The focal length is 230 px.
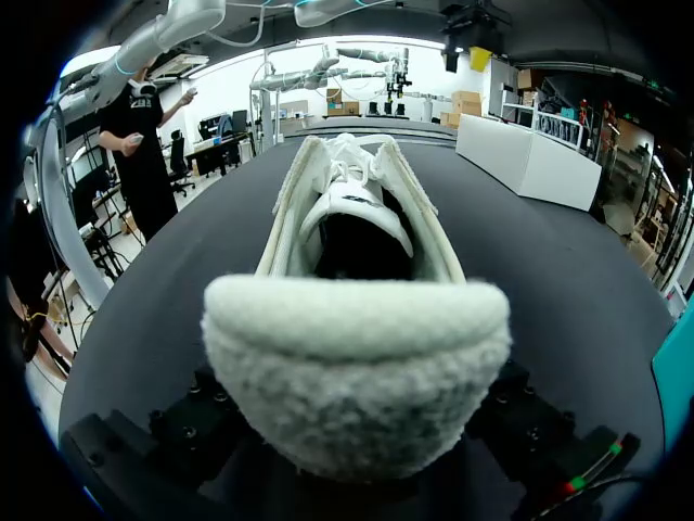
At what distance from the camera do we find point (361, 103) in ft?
10.839

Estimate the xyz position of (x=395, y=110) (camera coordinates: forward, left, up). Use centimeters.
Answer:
(307.3, -52.4, 257.3)

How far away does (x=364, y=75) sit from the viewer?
1.698 metres

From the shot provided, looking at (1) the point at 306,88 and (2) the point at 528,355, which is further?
(1) the point at 306,88

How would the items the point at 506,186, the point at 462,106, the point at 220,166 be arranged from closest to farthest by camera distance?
the point at 506,186, the point at 220,166, the point at 462,106

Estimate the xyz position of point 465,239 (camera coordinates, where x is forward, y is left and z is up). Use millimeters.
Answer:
(242, -118, 32)

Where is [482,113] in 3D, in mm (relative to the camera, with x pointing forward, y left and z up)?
(1621, -1155, 1495)

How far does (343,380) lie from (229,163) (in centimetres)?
412.9

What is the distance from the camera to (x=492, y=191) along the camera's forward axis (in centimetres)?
38.2

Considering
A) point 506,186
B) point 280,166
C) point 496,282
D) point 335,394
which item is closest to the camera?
point 335,394

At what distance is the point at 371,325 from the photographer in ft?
0.137

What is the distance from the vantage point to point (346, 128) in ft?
3.839

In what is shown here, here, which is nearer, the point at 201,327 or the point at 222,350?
the point at 222,350

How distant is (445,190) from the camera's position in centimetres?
36.2

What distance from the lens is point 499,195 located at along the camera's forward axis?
365 millimetres

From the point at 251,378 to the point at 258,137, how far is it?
2233 millimetres

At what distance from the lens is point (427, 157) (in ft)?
1.831

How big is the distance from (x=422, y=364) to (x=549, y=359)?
0.526 feet

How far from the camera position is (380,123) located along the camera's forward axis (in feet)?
4.771

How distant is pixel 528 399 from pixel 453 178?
454mm

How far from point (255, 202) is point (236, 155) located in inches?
139.45

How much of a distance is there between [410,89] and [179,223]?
13.874ft

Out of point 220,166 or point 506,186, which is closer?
point 506,186
